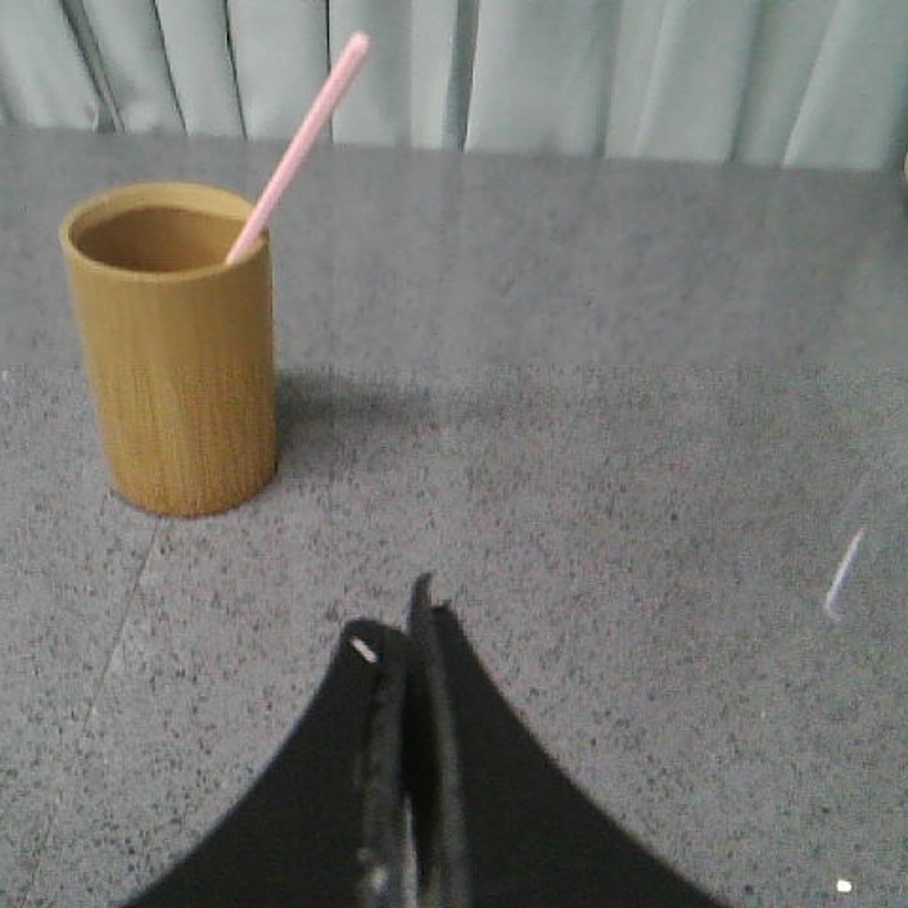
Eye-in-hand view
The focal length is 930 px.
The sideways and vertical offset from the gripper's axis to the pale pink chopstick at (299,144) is 3.6 centimeters to the left and 5.0 centimeters up.
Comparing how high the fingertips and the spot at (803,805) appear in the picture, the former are higher.
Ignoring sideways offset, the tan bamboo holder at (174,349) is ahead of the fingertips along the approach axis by 25.5 centimeters.
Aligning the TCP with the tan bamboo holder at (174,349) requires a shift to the left.
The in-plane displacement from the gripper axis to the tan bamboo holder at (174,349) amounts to 8.8 centimeters to the left and 2.7 centimeters down.
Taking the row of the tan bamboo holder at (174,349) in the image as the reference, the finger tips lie below it.
